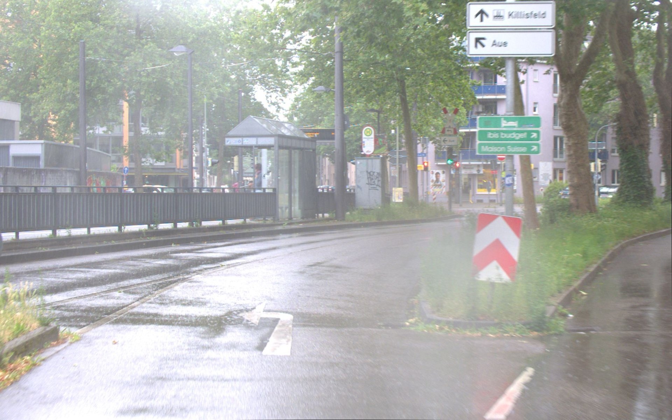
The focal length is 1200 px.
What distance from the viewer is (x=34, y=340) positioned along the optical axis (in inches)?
416

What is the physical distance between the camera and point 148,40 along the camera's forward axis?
63.2m

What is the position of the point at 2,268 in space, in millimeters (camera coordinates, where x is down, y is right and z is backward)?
(584, -3127, -11308)

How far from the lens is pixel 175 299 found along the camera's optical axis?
15.7 m

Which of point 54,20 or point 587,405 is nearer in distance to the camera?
point 587,405

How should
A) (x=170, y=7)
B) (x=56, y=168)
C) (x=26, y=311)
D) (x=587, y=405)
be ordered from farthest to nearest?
1. (x=170, y=7)
2. (x=56, y=168)
3. (x=587, y=405)
4. (x=26, y=311)

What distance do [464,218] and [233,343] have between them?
10.6 ft

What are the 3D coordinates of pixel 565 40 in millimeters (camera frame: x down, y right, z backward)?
(-2546, 3608, -18651)

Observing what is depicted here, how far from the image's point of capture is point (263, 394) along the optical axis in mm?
8877

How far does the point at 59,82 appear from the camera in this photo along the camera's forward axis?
6564 centimetres

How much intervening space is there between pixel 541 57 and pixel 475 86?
43.2 inches

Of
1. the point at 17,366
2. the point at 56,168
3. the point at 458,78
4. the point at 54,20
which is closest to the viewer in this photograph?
the point at 17,366

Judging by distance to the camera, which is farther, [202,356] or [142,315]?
[142,315]

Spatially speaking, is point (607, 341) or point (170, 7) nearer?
point (607, 341)

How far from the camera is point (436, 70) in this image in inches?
745

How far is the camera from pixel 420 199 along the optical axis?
13614 mm

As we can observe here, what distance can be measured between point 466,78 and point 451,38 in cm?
66

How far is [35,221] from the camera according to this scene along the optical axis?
22548mm

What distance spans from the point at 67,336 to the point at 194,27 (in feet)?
177

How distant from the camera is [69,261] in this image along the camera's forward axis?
21862 millimetres

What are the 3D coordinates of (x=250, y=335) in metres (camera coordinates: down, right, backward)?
(1.39, -0.90, -12.96)

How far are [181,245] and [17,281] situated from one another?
16548mm

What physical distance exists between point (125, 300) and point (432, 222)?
438 cm
